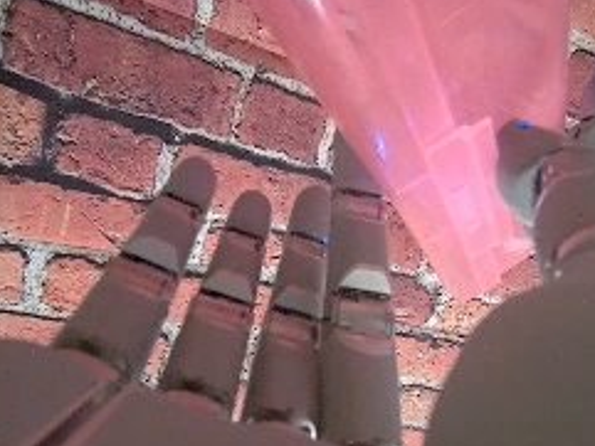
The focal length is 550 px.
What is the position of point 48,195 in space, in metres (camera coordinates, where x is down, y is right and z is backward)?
(-0.019, -0.218, -0.521)

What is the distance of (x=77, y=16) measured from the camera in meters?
0.484

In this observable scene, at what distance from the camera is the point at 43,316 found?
563 millimetres

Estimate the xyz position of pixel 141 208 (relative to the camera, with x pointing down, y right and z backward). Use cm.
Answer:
(-1.0, -14.3, -54.2)

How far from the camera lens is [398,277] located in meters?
0.606

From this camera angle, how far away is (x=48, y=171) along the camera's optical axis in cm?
51.4

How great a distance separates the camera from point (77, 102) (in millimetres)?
502

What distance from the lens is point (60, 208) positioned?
1.728 feet

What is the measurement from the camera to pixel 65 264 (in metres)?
0.546

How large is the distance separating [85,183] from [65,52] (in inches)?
3.98

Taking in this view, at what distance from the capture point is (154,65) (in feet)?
1.649

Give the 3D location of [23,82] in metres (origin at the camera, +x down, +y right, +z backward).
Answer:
(-0.103, -0.220, -0.493)

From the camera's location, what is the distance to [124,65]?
0.499 m

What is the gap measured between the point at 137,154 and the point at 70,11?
113 mm

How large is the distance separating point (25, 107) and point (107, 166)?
73mm
